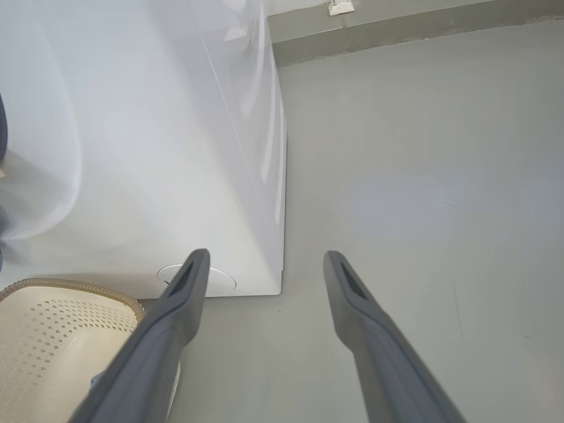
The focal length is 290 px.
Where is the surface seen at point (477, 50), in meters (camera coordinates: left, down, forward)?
(-0.500, -0.410, 0.772)

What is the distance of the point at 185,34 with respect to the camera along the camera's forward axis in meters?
0.198

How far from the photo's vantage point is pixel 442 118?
2.124 feet

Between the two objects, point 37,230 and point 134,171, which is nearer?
point 134,171

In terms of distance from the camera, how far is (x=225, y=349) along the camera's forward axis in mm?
433

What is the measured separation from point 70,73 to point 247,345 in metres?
0.393

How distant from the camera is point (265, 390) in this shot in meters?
0.389

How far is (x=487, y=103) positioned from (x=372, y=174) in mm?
309

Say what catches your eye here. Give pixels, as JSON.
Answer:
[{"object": "small white socket", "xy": [341, 7]}]

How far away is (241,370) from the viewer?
411 millimetres

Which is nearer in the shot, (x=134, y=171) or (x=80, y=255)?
(x=134, y=171)

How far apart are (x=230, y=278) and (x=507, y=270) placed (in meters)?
0.387

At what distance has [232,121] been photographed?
0.919 ft

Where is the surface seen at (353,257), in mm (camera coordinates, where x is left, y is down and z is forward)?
(-115, 75, 487)

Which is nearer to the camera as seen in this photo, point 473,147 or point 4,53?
point 4,53

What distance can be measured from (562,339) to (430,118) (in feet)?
1.502

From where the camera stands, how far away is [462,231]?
1.576ft

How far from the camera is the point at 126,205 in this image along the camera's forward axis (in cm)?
28.2
